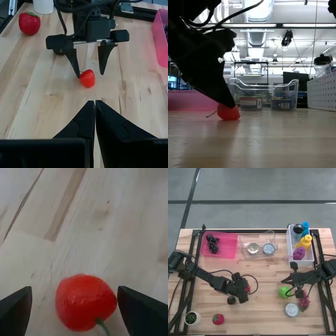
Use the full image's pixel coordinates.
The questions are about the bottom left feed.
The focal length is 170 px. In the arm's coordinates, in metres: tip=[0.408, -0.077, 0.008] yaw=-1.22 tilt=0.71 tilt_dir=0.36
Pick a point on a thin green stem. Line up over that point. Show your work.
Thin green stem: pixel (106, 330)
Spot straight below the gripper: (76, 292)
Error right in the image ≈ 0.023 m
Error up in the image ≈ -0.024 m
Image right, in the arm's axes = (cos(yaw), sin(yaw)) = (cos(-1.22), sin(-1.22)) = (0.344, -0.939)
Image up, in the arm's axes = (-sin(yaw), cos(yaw)) = (0.939, 0.344)
Move = error right × image right + error up × image up = 0.023 × (0.344, -0.939) + (-0.024) × (0.939, 0.344) = (-0.015, -0.030) m
Target = tip + move = (0.408, -0.077) + (-0.015, -0.030) = (0.393, -0.107) m
Length of the move = √((-0.015)² + (-0.030)²) = 0.034 m
Lined up before moving (within 0.02 m)? 0.034 ≥ 0.02, so no
